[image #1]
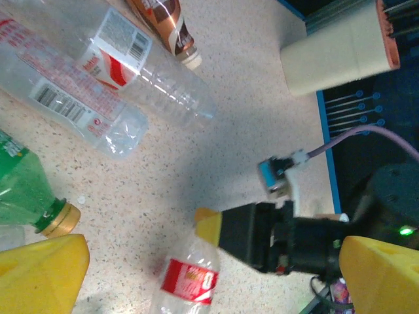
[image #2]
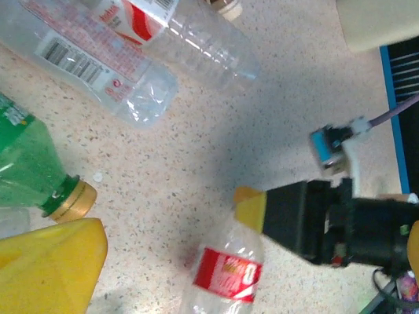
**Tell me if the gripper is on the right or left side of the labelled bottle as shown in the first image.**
right

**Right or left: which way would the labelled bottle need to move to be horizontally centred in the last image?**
right

